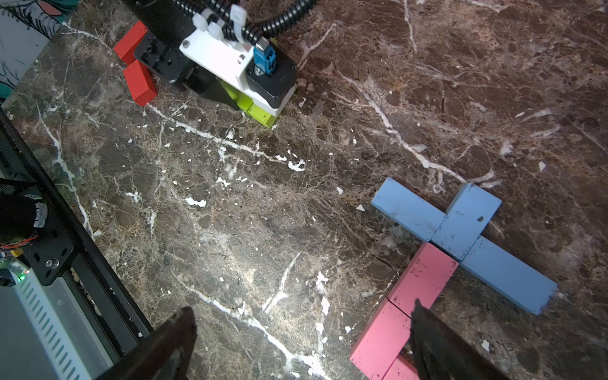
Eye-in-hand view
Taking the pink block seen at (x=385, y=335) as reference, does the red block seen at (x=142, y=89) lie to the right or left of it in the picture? left
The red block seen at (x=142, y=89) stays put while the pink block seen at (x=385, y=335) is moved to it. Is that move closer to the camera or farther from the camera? farther
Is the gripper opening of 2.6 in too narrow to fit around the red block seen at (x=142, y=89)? no
